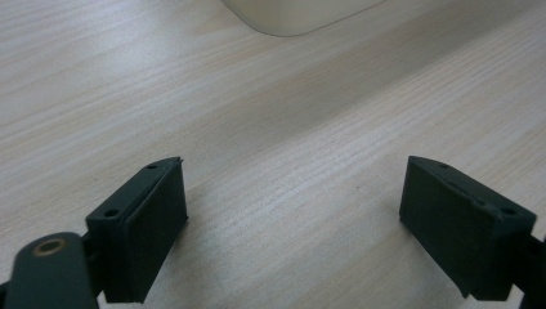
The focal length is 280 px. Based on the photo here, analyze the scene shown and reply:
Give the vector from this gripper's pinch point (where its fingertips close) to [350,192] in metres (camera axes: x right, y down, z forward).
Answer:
(0.022, 0.008, 0.001)

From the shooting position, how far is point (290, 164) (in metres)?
0.120

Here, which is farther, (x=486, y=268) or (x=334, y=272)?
(x=334, y=272)

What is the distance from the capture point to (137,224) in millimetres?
64

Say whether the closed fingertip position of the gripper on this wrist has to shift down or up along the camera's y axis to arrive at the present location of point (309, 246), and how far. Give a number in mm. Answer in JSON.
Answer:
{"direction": "down", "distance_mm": 27}

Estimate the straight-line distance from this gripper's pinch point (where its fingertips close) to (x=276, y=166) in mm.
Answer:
10

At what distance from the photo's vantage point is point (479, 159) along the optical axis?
0.122 meters

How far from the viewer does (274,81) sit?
14.1 centimetres

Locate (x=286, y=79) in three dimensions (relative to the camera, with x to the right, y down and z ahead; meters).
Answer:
(0.007, -0.038, 0.142)

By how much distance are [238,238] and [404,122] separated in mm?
91

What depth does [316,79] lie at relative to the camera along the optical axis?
14.2cm

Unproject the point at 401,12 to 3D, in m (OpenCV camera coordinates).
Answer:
(0.076, -0.085, 0.165)

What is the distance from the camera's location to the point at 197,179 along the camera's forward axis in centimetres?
11.6

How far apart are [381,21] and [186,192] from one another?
0.144 m

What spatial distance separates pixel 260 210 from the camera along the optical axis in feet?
0.363

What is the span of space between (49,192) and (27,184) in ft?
0.034

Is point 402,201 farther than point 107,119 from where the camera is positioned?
No

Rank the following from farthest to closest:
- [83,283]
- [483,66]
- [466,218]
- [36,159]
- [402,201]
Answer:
[483,66]
[36,159]
[402,201]
[466,218]
[83,283]

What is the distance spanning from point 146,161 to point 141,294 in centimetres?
6.5

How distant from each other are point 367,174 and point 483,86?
0.082 m

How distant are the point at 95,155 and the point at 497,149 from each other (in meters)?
0.177

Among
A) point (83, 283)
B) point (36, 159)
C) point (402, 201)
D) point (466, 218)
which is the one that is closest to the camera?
point (83, 283)

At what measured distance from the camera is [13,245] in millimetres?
103

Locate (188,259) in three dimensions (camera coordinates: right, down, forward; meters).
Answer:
(-0.031, 0.038, 0.102)

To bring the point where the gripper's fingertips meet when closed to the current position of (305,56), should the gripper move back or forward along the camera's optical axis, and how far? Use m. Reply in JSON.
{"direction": "forward", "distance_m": 0.035}

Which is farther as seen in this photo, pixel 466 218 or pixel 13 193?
pixel 13 193

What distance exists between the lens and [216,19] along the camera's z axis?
16.3cm
